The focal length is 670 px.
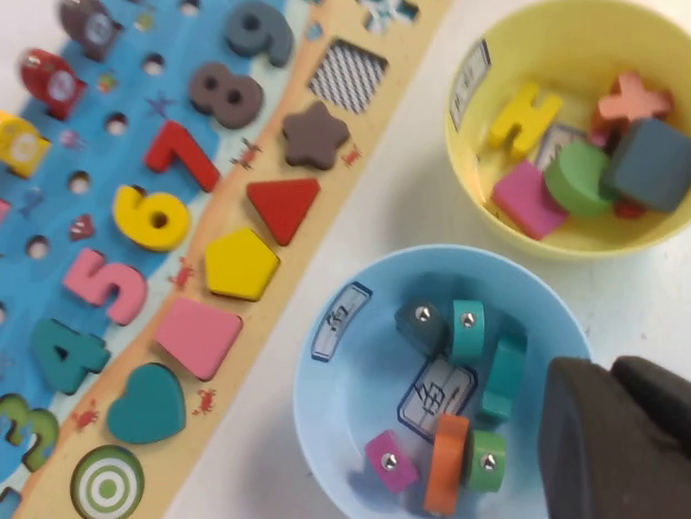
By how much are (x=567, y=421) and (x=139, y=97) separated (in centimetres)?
32.1

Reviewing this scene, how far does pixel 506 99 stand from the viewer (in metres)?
0.33

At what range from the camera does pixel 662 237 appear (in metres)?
0.27

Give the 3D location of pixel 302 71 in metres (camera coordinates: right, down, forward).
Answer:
(-0.022, -0.098, 0.353)

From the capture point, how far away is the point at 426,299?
0.30 metres

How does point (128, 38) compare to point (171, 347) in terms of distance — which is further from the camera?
point (128, 38)

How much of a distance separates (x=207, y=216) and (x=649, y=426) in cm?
27.6

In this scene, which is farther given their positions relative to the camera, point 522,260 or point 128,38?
point 128,38

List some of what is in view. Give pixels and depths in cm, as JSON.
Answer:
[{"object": "bowl", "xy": [326, 408], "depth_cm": 29.1}]

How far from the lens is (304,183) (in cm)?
33.3

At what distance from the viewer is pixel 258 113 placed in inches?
13.66

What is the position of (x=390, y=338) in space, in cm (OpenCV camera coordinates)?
(2.1, 3.6, 31.0)

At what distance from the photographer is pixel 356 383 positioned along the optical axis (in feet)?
1.00

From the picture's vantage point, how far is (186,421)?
31.5 centimetres

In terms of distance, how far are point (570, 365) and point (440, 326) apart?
0.17 metres

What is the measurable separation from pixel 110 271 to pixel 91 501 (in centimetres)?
10.8

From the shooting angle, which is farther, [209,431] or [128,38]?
[128,38]

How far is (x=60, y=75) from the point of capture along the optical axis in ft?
1.13
